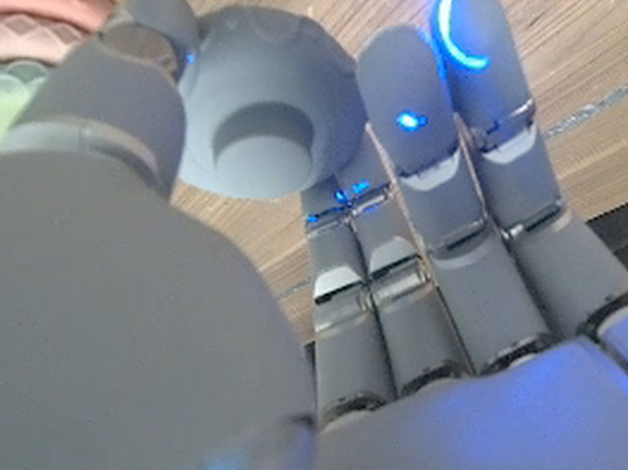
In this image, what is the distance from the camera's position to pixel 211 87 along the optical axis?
131 millimetres

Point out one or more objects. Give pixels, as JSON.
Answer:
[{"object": "grey-blue ring", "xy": [266, 101]}]

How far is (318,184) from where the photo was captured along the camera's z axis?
0.503 ft

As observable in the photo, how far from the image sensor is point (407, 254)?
0.132 m

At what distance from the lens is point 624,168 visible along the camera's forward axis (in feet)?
1.696

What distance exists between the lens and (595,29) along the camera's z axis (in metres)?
0.323

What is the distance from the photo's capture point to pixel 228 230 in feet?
1.832

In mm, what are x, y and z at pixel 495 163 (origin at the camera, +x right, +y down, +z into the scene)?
(38, -14, 107)

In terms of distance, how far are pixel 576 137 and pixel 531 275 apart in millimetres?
405

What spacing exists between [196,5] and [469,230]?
0.227 metres

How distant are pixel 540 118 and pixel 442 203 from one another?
1.159 feet

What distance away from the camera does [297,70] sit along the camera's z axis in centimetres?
13.3

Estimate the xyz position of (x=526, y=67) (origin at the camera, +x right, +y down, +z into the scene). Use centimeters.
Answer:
(14.8, -10.7, 35.3)

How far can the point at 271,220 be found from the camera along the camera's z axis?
54.6cm
